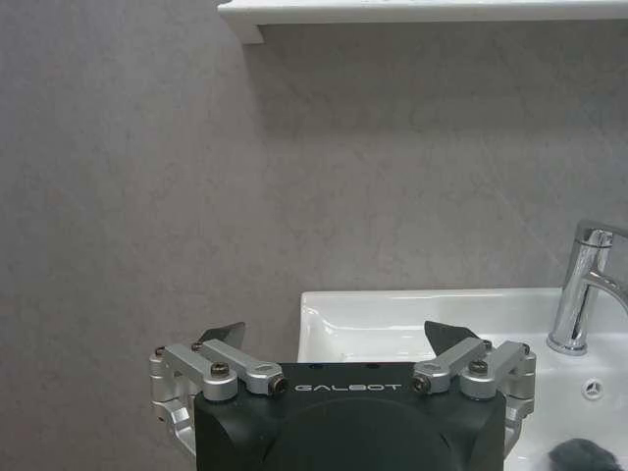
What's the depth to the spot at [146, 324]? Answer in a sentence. The range from the camera to the spot at [146, 324] is 64 centimetres.
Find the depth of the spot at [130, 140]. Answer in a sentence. The camera sees the spot at [130, 140] at a depth of 57 centimetres.
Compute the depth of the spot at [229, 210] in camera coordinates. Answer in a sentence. From where the picture was taken, the spot at [229, 210] is about 59 centimetres away.
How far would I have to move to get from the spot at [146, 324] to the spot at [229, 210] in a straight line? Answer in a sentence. The distance separating the spot at [146, 324] and the spot at [229, 210] is roughly 25 centimetres.
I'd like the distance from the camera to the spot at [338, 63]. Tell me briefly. The depth of the spot at [338, 63] is 53 centimetres.
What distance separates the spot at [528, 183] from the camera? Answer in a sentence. From where the picture was taken, the spot at [528, 183] is about 57 centimetres away.
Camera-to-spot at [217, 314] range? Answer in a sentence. From where the picture was taken, the spot at [217, 314] is about 64 centimetres away.
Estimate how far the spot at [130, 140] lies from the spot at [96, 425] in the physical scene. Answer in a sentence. Measured point to point, the spot at [96, 425] and the spot at [130, 140] are 52 centimetres apart.
